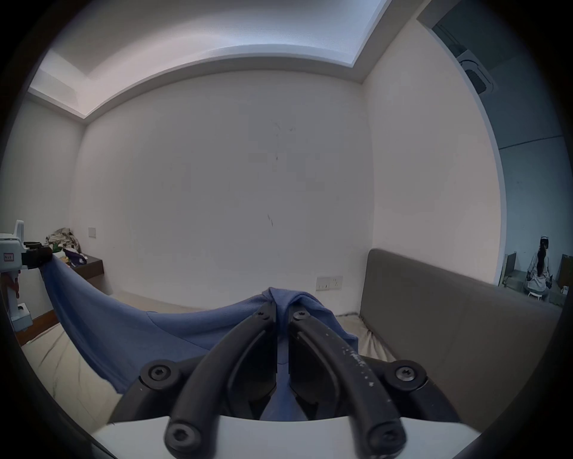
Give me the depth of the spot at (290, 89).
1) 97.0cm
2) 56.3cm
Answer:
1)
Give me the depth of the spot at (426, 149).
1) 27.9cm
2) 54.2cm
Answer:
2)
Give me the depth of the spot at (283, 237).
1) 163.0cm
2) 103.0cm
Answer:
2)
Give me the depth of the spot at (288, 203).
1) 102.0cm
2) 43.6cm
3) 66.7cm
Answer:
1)
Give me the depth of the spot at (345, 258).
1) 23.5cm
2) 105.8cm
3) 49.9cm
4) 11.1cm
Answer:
2)
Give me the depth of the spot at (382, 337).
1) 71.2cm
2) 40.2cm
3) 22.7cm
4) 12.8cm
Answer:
1)
